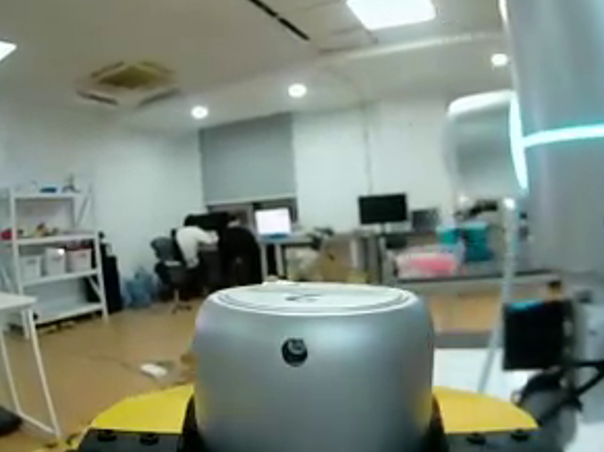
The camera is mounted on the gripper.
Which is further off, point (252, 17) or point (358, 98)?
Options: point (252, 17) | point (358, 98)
point (358, 98)
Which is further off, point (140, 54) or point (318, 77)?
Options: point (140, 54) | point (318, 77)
point (318, 77)
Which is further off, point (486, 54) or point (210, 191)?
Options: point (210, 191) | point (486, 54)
point (210, 191)
